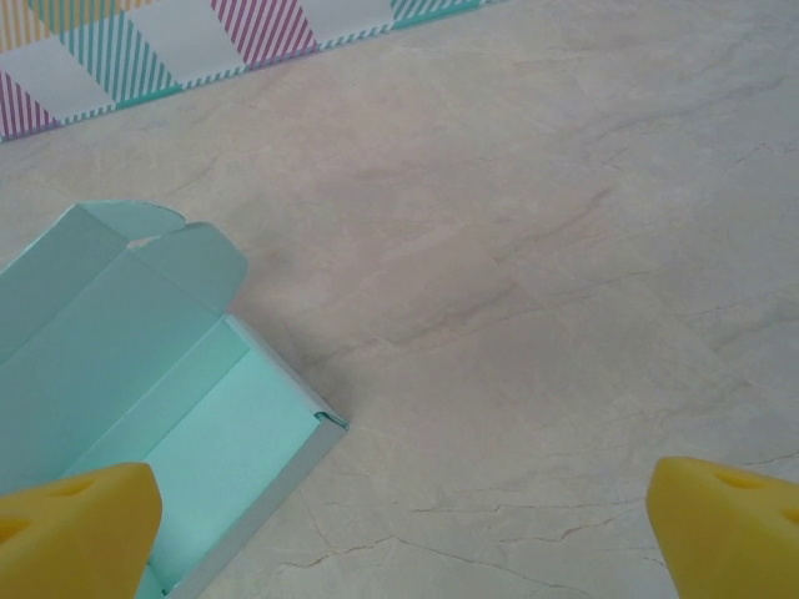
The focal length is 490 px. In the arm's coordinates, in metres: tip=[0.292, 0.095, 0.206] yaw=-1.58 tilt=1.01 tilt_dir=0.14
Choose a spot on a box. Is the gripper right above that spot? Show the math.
Box: at (126, 362)
Where the gripper would land: (491, 550)
Offset right in the picture ≈ -0.184 m
Offset up in the picture ≈ 0.093 m
Picture right, in the arm's axes = (cos(yaw), sin(yaw)) = (cos(-1.58), sin(-1.58)) = (-0.009, -1.000)
Picture up, in the arm's axes = (-sin(yaw), cos(yaw)) = (1.000, -0.009)
Move = offset right × picture right + offset up × picture up = -0.184 × (-0.009, -1.000) + 0.093 × (1.000, -0.009) = (0.095, 0.183) m
New position = tip + move = (0.292, 0.095) + (0.095, 0.183) = (0.387, 0.278) m
Length of the move = √(0.095² + 0.183²) = 0.206 m
Lined up (within 0.02 m)? 0.206 ≥ 0.02, so no
